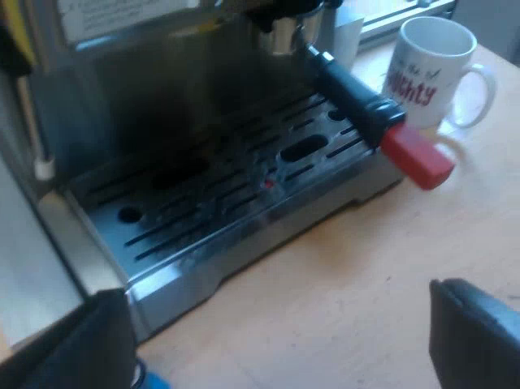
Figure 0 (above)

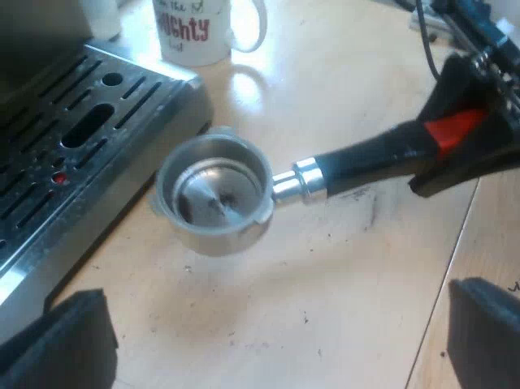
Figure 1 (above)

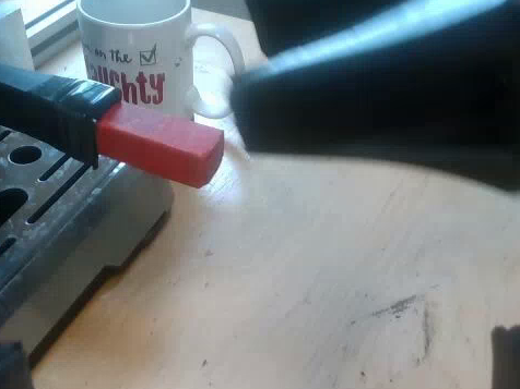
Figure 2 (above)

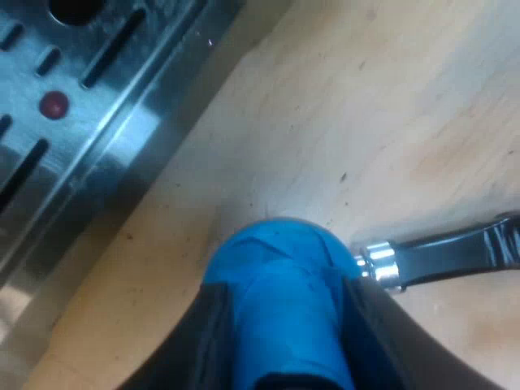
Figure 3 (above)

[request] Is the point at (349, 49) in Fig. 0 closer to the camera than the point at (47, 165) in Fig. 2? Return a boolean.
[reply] False
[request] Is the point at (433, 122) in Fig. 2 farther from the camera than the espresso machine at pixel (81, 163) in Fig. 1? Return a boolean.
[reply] False
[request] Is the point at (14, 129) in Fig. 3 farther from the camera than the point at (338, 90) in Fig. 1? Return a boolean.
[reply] False
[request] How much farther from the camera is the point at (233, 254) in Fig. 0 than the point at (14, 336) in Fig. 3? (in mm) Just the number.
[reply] 207
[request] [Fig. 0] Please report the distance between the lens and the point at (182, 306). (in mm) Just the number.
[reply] 373
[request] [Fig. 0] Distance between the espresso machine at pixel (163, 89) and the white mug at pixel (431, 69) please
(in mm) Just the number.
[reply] 281
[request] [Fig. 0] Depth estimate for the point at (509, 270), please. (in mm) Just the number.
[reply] 452
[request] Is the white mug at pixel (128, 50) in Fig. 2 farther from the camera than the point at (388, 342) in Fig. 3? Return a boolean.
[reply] True
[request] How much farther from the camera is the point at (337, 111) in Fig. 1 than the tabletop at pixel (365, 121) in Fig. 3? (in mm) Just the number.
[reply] 256
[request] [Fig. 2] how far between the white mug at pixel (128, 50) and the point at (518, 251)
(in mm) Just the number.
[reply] 292
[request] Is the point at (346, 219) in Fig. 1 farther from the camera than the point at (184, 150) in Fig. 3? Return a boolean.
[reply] True
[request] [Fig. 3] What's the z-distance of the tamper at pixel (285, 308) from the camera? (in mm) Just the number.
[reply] 107
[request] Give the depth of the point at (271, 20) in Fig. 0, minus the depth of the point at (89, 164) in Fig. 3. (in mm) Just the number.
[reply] 183
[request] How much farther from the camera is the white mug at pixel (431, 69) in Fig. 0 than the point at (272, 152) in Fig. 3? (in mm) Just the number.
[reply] 270
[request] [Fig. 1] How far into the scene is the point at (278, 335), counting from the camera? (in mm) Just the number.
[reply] 357
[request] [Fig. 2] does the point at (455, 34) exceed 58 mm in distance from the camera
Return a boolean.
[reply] True
